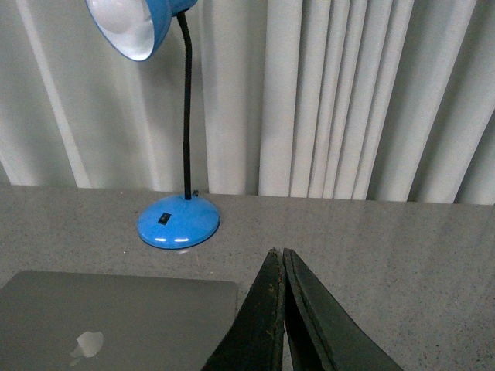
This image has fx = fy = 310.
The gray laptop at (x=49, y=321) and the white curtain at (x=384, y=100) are 22.0 inches apart.
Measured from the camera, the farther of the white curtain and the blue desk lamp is the white curtain.
